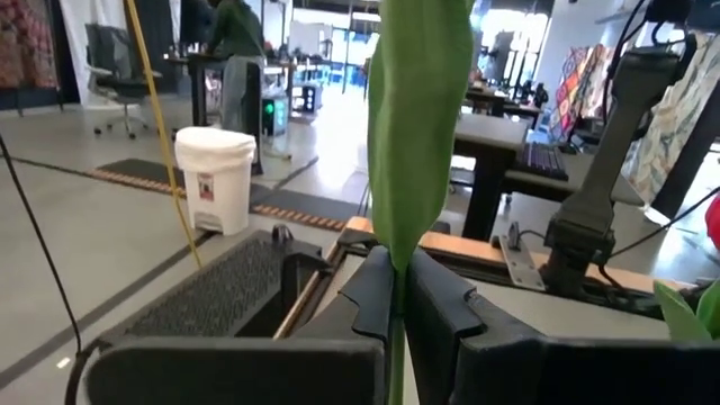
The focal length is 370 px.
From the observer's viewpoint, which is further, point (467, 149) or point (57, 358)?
point (57, 358)

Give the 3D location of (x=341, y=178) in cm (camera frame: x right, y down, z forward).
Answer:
(-20.6, -27.0, 353.3)

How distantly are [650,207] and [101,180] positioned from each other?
5147 mm

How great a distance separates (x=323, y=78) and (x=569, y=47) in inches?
131.34

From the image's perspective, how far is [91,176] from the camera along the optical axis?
2.904 meters

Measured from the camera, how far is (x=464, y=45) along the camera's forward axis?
7.5 centimetres

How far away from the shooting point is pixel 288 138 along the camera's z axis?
465.1 cm

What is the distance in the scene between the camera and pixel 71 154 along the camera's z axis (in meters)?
3.251

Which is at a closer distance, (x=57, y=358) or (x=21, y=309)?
(x=57, y=358)

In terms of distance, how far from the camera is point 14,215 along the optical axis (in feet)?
7.329

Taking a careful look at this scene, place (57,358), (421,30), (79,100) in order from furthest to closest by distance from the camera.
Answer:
(79,100) > (57,358) > (421,30)

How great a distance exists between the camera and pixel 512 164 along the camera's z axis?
105.7cm

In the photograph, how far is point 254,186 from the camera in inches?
121.86

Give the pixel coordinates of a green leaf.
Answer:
(396, 304)

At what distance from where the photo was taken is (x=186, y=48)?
144.46 inches

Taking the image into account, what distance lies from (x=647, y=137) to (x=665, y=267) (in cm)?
193.6

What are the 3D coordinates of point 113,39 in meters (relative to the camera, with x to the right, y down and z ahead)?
(-2.710, -1.805, 3.909)

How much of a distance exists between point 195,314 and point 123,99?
13.395ft
